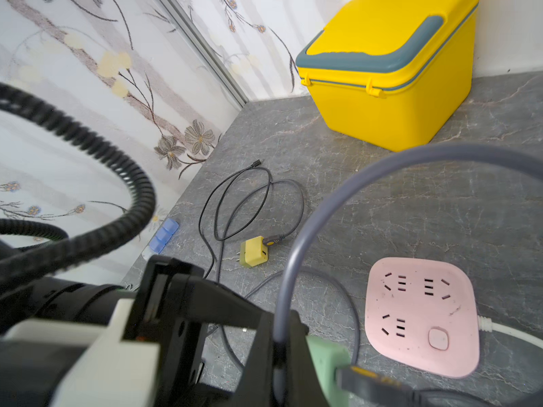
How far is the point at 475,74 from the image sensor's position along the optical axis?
36.6 cm

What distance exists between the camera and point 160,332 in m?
0.12

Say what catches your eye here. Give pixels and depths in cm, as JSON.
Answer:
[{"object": "dark plug", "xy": [368, 384], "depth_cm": 10.7}, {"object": "pink power strip", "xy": [422, 314], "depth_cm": 22.5}]

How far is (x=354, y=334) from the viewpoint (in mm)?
277

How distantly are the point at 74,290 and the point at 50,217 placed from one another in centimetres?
61.1

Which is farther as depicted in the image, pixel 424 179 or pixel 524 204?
pixel 424 179

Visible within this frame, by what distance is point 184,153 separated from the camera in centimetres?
75.7

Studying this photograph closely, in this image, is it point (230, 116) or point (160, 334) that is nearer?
point (160, 334)

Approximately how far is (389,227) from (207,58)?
2.347ft

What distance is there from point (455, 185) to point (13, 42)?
2.790 feet

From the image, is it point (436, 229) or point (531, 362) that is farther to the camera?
point (436, 229)

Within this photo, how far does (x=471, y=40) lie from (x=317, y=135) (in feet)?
0.89

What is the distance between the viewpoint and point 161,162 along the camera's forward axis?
2.354 ft

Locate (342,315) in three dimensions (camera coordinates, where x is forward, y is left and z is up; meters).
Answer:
(0.294, -0.092, -0.133)

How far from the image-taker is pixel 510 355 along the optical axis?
202mm

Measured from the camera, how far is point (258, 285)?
1.265 ft

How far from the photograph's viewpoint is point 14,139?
51.3 centimetres

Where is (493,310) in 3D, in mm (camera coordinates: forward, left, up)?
(221, -217, -97)
